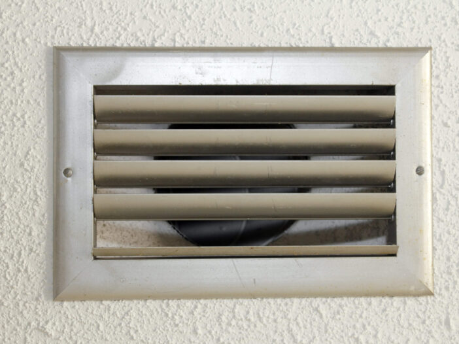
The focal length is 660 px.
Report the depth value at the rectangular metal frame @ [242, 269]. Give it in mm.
Roughly 518 millimeters.
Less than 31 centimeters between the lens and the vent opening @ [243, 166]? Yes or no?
no
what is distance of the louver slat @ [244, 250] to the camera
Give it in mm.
518 millimeters.
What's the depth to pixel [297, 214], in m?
0.521 meters.
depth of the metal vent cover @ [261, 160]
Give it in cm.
Somewhere near 52.7 centimeters.
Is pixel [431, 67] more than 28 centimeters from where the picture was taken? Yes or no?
yes
